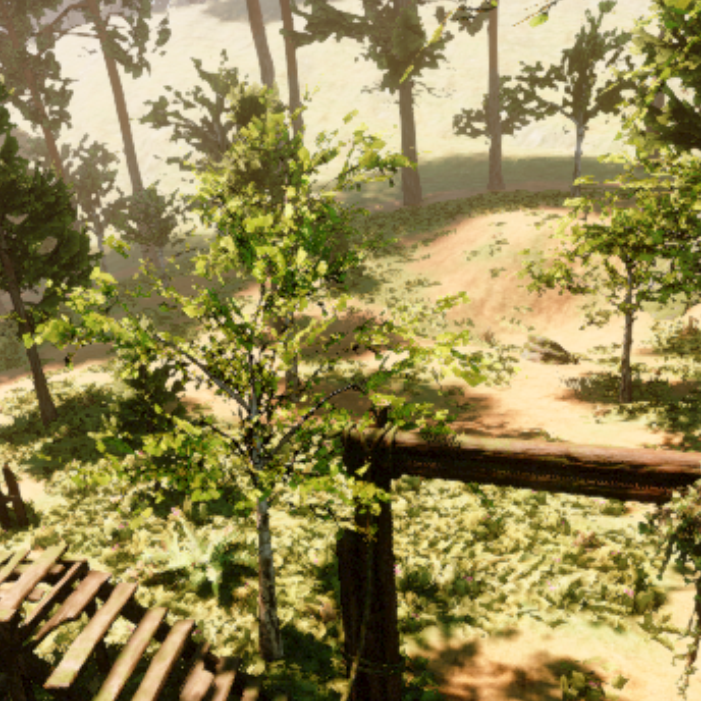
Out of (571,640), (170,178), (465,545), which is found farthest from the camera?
(170,178)

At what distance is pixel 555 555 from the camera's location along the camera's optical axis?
32.5 feet

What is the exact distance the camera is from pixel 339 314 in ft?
89.5

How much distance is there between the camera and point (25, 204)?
15.2m

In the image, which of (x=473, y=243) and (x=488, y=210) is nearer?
(x=473, y=243)

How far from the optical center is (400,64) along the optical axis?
3338 centimetres

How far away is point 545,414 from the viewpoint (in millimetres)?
17665

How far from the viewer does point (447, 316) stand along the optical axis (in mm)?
26680

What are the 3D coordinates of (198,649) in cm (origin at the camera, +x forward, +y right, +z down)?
(692, -173, 342)

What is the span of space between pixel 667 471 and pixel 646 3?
8183 centimetres

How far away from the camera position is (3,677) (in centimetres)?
700

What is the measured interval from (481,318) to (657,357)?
6.47 meters

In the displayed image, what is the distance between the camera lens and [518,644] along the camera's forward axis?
8.16 m

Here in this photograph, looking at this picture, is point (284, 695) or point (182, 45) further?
point (182, 45)

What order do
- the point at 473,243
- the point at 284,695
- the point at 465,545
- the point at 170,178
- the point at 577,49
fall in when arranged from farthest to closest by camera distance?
the point at 170,178, the point at 577,49, the point at 473,243, the point at 465,545, the point at 284,695

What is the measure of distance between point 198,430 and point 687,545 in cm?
398

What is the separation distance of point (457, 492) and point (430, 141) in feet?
151

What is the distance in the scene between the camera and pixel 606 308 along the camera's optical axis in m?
26.8

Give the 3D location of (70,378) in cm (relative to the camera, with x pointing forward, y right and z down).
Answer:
(2106, -957, 96)

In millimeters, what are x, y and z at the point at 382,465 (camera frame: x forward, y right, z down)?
(6183, 267, 1116)

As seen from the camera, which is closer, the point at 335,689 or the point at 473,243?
the point at 335,689

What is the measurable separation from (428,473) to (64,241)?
39.1 ft

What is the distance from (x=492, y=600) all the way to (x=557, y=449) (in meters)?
4.32
